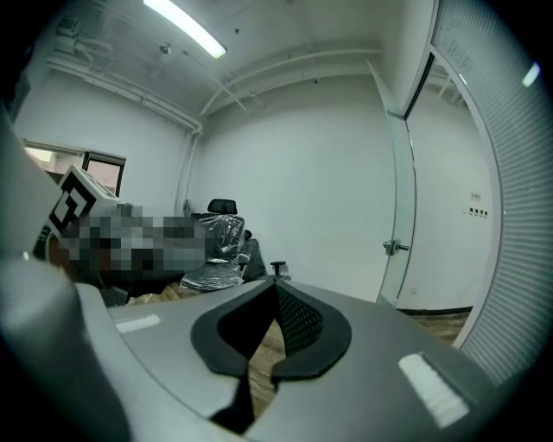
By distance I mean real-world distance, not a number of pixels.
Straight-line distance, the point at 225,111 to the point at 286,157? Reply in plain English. The distance is about 2.08 m.
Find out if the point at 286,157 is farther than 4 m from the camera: nope
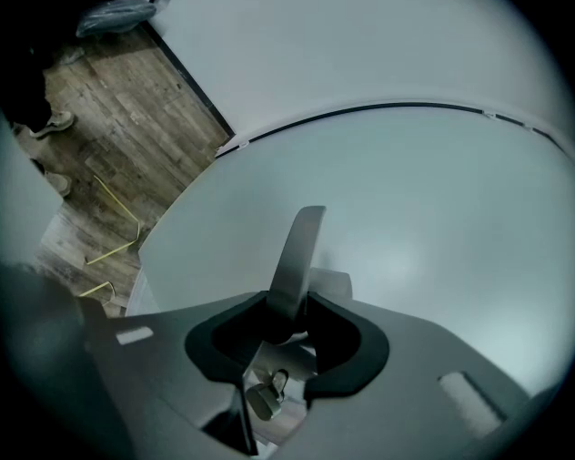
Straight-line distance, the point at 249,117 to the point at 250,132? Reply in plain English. The distance is about 0.12 m.
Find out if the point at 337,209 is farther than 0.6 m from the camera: nope
